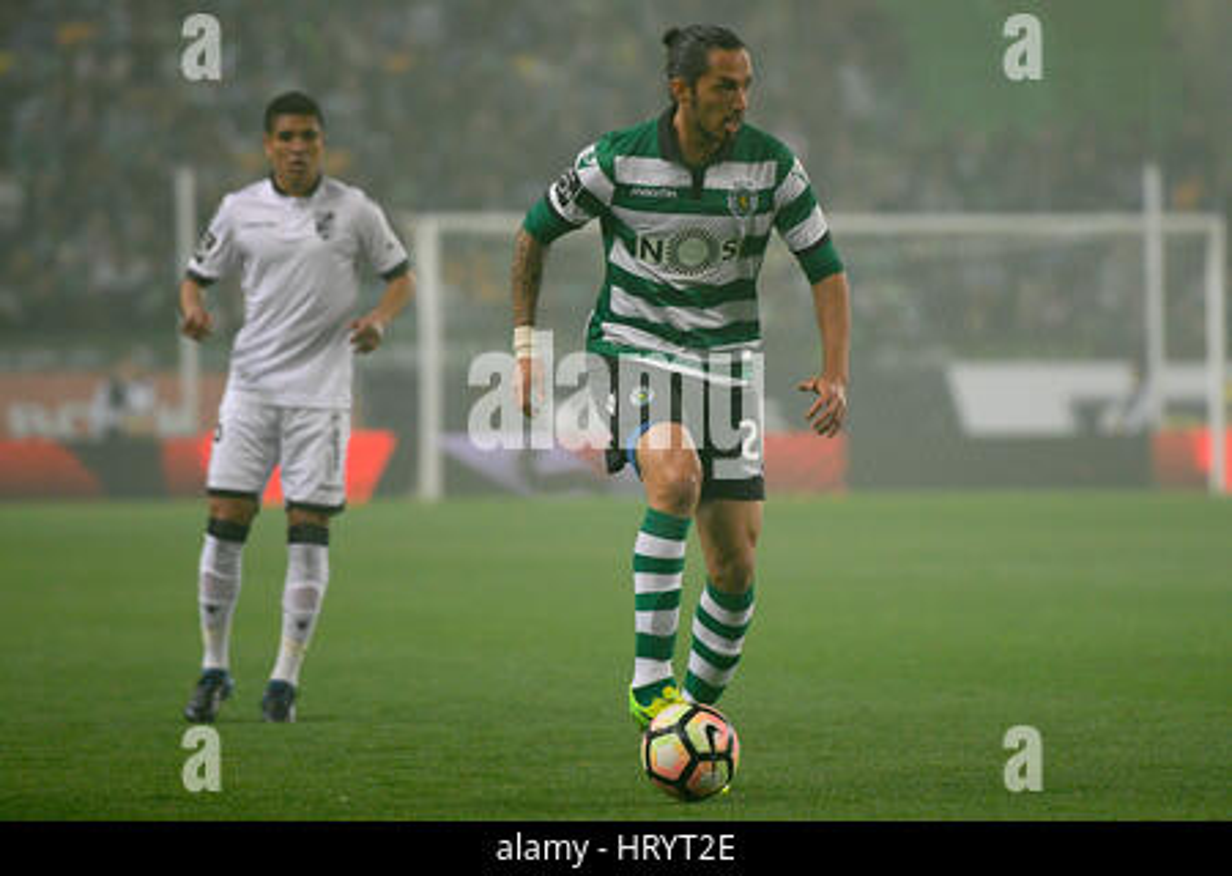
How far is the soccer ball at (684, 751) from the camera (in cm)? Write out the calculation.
Endpoints: (690, 701), (690, 802)
Real size ≈ 26.2 cm
Apparent size = 802 − 701 = 101 px
Focal length ≈ 4330 px
Depth = focal length × real size ÷ apparent size = 4330 × 26.2 ÷ 101 = 1123.2 cm
